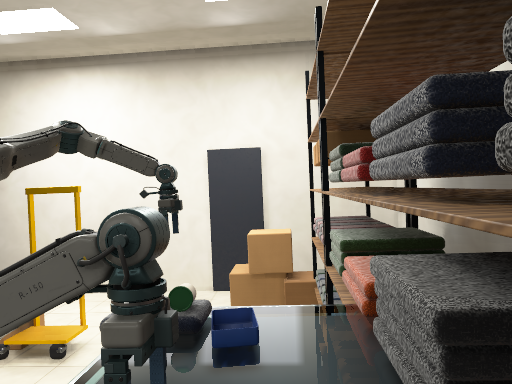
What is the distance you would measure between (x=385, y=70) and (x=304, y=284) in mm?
2597

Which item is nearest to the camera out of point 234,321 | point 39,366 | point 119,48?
point 234,321

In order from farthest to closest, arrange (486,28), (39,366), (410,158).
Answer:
(39,366) > (486,28) > (410,158)

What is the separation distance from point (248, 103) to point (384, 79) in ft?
12.431

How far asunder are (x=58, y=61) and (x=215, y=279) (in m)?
3.589

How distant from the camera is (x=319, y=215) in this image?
5.175 meters

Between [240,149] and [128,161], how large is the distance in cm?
383.6

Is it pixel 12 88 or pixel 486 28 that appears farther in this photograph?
pixel 12 88

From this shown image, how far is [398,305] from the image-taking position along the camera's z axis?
89.8 centimetres

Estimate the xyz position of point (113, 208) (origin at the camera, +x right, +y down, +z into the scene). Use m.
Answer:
(-1.904, 0.220, 5.379)

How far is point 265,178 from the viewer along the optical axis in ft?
17.122

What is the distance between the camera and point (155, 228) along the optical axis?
0.464 metres

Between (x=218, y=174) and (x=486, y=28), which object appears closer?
(x=486, y=28)

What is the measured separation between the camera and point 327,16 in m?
1.905

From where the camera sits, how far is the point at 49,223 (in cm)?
544.9

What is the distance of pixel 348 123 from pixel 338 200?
2.595 metres

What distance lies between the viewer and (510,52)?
1.457 ft

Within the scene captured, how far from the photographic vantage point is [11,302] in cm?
47.6

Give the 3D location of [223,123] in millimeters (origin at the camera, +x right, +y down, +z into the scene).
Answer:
(-424, -893, 5248)

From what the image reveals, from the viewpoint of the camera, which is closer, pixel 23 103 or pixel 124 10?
pixel 124 10

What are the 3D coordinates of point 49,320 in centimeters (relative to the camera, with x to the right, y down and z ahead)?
(-222.2, 138.3, 433.3)

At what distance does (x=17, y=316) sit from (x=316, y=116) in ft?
16.161

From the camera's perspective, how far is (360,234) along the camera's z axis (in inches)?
80.66
